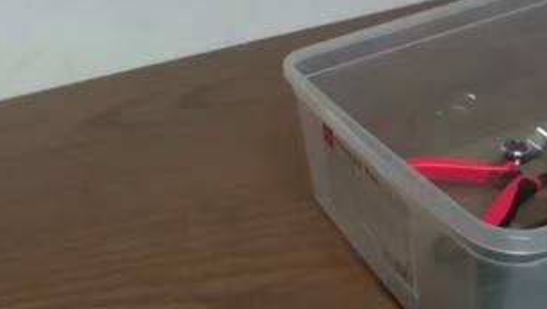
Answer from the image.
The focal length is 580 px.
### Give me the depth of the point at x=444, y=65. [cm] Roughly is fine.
40 cm

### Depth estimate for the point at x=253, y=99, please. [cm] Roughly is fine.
51 cm

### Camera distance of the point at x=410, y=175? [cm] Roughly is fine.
24 cm

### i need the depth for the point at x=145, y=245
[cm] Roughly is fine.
36 cm

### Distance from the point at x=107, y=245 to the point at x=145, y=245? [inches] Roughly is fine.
1 in

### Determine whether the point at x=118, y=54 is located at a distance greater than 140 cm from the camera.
Nope

